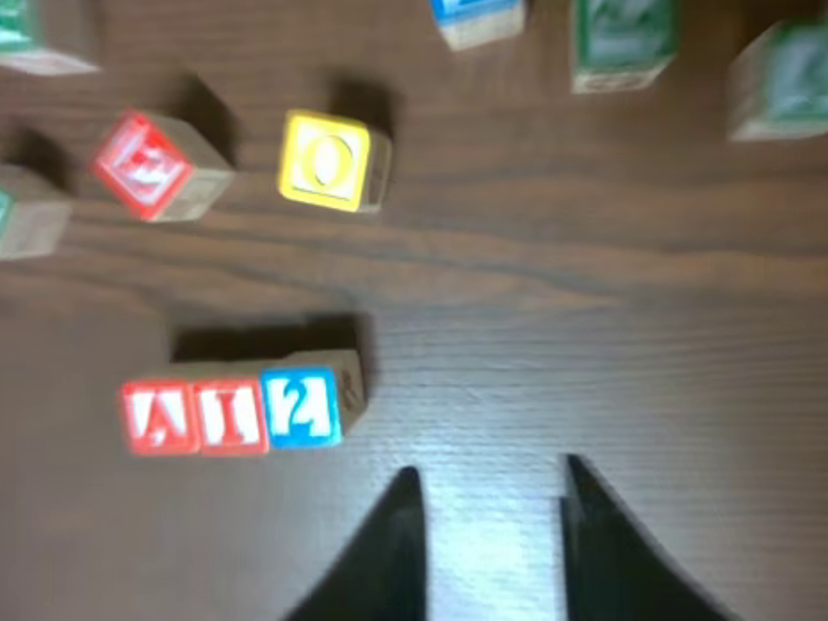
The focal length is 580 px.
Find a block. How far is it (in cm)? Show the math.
Location: (164, 169)
Endpoints: (128, 205), (195, 131)
Apparent size = √((195 - 128)² + (205 - 131)²) = 100 px
Actual size ≈ 3.8 cm
Distance from the camera = focal length · actual size / apparent size = 580 · 3.8 / 100 = 22.0 cm
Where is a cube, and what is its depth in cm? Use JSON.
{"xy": [805, 68], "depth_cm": 18.1}
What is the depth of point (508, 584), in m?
0.253
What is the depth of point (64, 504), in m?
0.276
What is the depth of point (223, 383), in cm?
22.2
